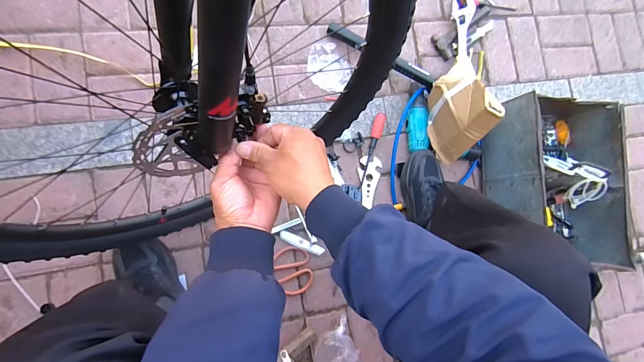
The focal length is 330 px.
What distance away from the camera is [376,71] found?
1.815 ft

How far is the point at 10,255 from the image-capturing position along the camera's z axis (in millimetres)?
459

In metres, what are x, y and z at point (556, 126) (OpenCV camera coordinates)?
(0.658, -0.152, 0.933)

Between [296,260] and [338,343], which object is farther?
[296,260]

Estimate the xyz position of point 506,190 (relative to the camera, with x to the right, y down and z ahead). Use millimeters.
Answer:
(437, 21, 788)

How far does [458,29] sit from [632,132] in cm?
65.7

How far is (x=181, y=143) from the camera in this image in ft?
1.247

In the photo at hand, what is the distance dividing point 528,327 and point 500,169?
0.621 m

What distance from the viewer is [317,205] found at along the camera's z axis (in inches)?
14.54

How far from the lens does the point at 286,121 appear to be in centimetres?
80.4

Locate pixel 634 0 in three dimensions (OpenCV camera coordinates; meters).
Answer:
(0.971, -0.562, 1.034)

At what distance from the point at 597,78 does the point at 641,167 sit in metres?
0.301

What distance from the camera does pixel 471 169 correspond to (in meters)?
0.887

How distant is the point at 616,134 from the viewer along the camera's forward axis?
2.686 feet

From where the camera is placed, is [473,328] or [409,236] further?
[409,236]

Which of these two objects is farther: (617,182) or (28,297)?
(617,182)

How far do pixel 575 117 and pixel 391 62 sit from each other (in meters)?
0.671

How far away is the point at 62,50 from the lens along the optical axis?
2.286 feet

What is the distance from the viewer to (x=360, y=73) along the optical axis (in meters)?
0.560

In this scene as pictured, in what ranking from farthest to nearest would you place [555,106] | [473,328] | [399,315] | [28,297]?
[555,106]
[28,297]
[399,315]
[473,328]

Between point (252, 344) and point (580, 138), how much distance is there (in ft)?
3.228

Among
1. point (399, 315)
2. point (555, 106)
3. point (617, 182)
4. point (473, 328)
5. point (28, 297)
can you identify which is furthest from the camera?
point (555, 106)

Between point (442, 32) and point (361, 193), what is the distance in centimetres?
48.9
